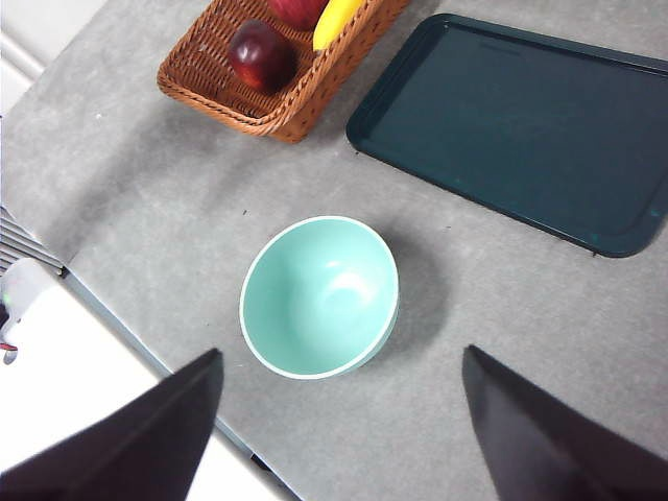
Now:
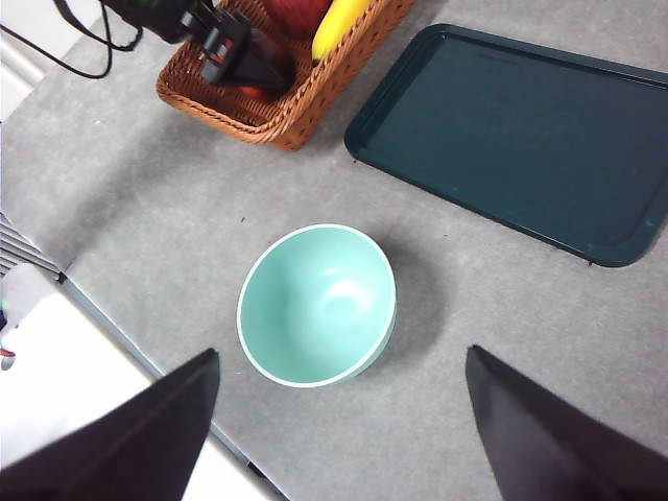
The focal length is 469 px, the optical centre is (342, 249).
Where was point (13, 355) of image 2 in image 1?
[15, 349]
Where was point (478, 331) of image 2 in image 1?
[481, 322]
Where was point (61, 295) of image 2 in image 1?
[62, 290]
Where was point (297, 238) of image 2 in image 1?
[299, 230]
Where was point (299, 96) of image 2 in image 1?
[300, 87]
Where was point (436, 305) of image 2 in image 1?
[439, 297]
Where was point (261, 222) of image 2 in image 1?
[263, 215]
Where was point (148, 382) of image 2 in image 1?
[152, 377]
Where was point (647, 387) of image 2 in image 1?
[651, 378]
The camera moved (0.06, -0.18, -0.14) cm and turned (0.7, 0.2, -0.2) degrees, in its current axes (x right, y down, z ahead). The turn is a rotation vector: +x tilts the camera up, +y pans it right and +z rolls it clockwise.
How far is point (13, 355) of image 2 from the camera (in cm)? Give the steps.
Match in image 1: (15, 349)
Lens distortion: small
With the camera's turn undone = (15, 349) rotated by (-0.7, -0.2, 0.2) degrees = (11, 354)
Parallax in x = 11 − 13 = -2 px, too small to triangulate
Estimated depth ≈ 48.3 cm
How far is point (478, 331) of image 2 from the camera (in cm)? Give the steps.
Match in image 1: (481, 322)
Lens distortion: small
With the camera's turn undone = (481, 322) rotated by (-0.7, -0.2, 0.2) degrees = (479, 328)
Parallax in y = 328 − 331 = -3 px, too small to triangulate
Estimated depth ≈ 33.7 cm
